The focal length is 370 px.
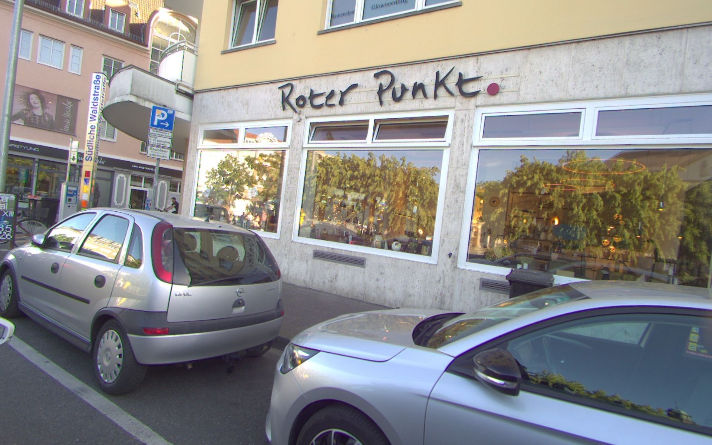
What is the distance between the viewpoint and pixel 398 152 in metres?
7.05

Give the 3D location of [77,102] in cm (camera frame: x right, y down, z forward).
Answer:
(-1689, -757, 2207)

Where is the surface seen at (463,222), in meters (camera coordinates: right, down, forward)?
(1.76, -0.17, 6.11)

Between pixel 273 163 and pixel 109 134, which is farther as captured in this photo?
pixel 109 134

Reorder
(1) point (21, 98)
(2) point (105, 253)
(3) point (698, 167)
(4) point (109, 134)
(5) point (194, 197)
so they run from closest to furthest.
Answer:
(2) point (105, 253)
(3) point (698, 167)
(5) point (194, 197)
(1) point (21, 98)
(4) point (109, 134)

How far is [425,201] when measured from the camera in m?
23.3

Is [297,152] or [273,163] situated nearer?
[297,152]

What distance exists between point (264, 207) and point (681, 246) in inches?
336

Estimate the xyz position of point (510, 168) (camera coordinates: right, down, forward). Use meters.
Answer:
(4.53, -1.81, 10.86)

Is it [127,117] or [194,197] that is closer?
[194,197]

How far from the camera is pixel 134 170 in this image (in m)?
24.1

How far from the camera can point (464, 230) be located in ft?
20.0

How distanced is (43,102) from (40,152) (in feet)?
9.06

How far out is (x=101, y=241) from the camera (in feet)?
11.6

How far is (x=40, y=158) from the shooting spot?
21225 mm

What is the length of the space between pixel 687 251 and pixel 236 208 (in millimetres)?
9244

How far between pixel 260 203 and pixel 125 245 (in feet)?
18.8

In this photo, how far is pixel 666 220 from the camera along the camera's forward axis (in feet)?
26.9

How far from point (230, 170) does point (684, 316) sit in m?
10.8

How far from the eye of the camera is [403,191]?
40.8ft

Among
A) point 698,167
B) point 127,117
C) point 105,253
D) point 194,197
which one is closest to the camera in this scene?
point 105,253

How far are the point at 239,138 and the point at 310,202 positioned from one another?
8.23ft

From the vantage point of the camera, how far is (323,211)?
1972cm
